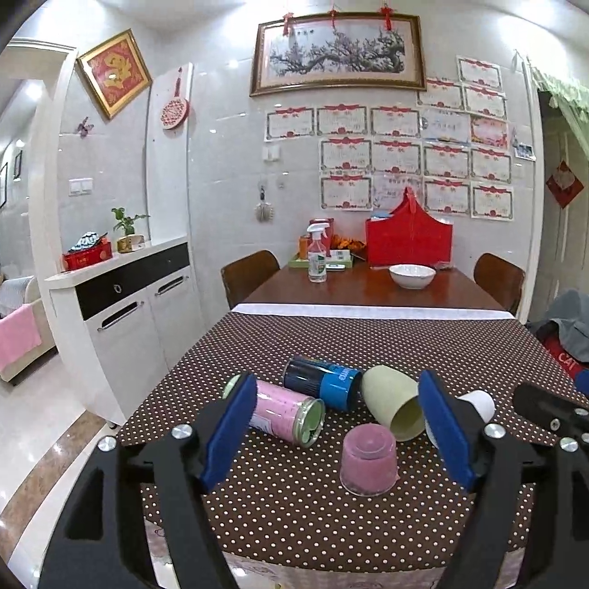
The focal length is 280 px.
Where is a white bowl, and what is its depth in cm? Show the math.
Location: (413, 277)
Edge pixels: (391, 276), (434, 276)
Apparent size = 434 - 391 = 43 px
Real size ≈ 15.0 cm
Depth = focal length * real size / apparent size = 280 * 15.0 / 43 = 97.7 cm
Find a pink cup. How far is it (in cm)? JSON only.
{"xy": [368, 473], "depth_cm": 25.0}
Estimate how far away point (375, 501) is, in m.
0.255
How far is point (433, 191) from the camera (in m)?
1.342
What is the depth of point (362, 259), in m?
1.379
